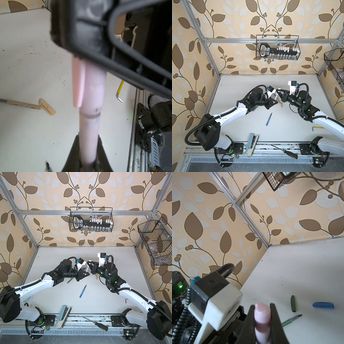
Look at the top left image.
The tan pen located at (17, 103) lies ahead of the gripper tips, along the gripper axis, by 149 mm.
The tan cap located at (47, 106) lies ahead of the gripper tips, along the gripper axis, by 167 mm.
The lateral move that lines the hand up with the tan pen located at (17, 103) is 184 mm to the left.
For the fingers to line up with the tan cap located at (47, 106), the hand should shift 114 mm to the left.
